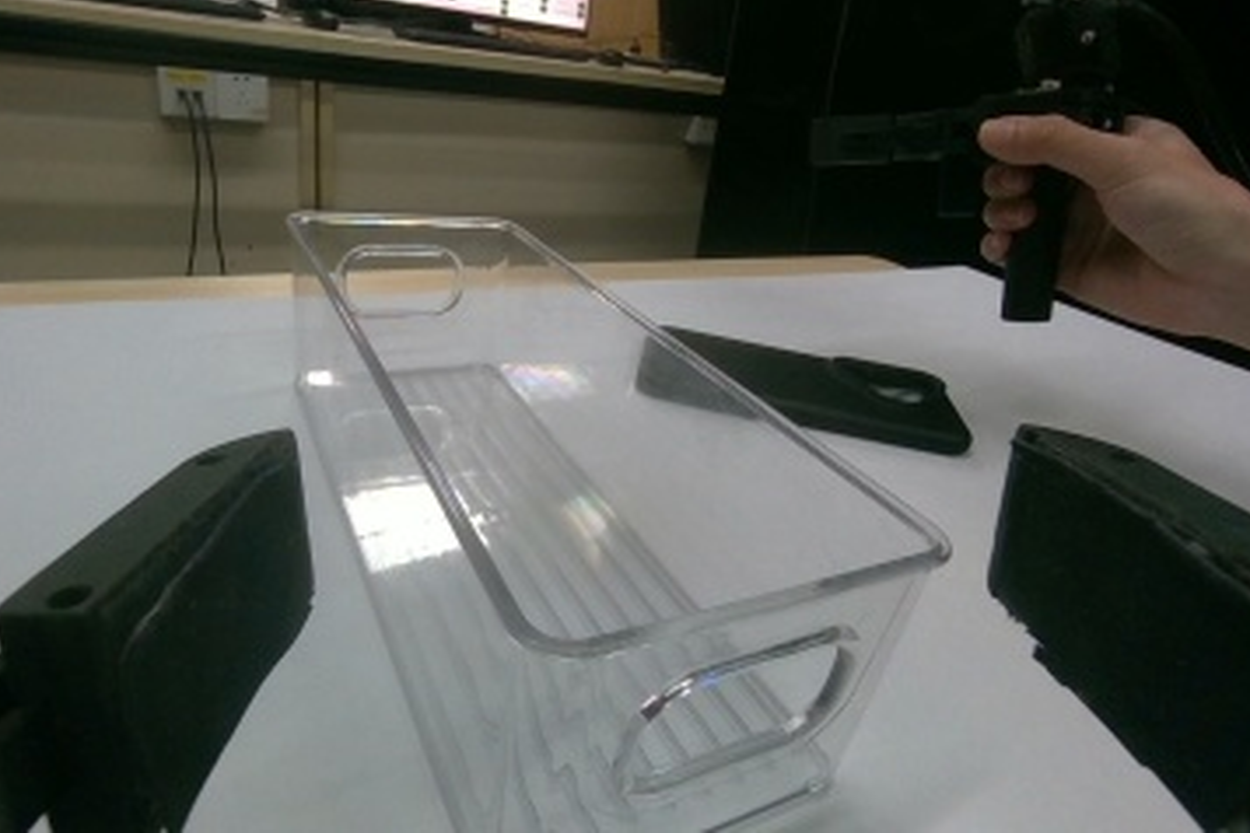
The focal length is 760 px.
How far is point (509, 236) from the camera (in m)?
0.34
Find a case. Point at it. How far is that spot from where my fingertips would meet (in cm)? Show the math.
Where the fingertips would meet: pixel (640, 462), depth ≈ 11.4 cm
Case: pixel (642, 572), depth ≈ 25.3 cm
Forward = object depth - fingertip depth = 25.3 - 11.4 = 13.9 cm
Right of the fingertips ≈ 1.3 cm
Down from the fingertips ≈ 4.6 cm
Total distance = sqrt(forward^2 + right^2 + down^2) = sqrt(13.9^2 + 1.3^2 + 4.6^2) = 14.7 cm
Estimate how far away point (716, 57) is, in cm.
205.9
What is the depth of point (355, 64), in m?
1.06
